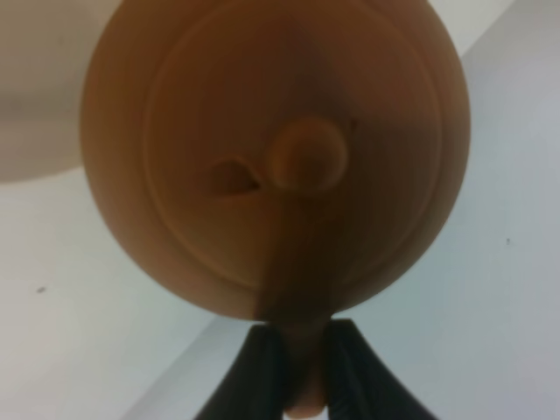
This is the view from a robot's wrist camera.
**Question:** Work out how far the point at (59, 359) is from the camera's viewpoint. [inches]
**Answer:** 14.7

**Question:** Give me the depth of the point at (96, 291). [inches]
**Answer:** 12.7

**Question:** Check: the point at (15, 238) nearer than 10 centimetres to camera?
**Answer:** no

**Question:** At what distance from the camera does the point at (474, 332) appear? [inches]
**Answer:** 16.0

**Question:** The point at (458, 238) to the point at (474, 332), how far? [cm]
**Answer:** 7.4

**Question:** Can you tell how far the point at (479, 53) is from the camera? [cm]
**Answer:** 36.1

